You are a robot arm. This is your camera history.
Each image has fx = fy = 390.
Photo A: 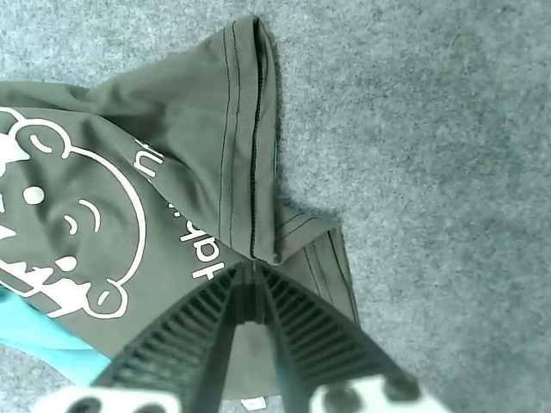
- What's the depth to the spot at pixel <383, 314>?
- About 25cm
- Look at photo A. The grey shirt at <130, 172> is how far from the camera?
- About 22cm
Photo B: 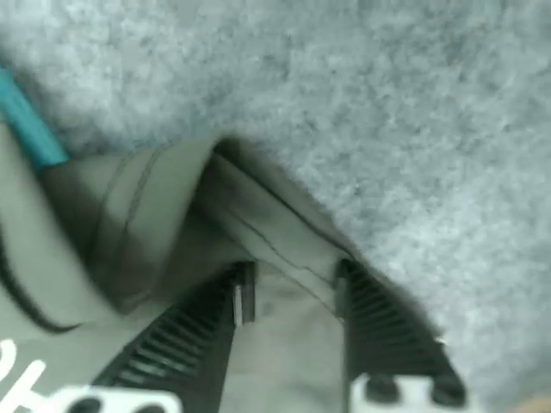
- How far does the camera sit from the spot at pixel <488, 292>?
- About 13cm
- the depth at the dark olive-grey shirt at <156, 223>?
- About 9cm
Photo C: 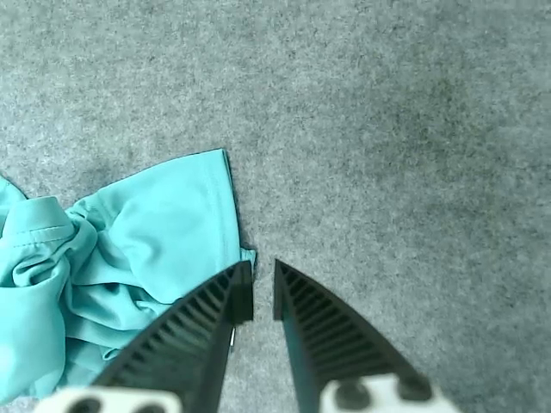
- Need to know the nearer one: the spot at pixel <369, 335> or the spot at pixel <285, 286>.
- The spot at pixel <369, 335>
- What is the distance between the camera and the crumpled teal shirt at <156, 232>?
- About 27cm
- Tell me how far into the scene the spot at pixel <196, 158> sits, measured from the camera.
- About 28cm
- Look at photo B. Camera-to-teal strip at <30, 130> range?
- About 9cm
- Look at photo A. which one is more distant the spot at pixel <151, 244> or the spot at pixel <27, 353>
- The spot at pixel <27, 353>
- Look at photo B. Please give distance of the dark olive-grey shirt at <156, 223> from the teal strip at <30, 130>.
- About 4cm
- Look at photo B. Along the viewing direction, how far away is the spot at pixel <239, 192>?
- About 11cm
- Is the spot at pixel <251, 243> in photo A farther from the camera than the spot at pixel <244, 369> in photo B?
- Yep
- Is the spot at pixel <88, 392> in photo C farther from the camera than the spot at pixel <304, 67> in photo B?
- Nope
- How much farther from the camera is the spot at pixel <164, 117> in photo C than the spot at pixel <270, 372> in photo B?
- 15cm
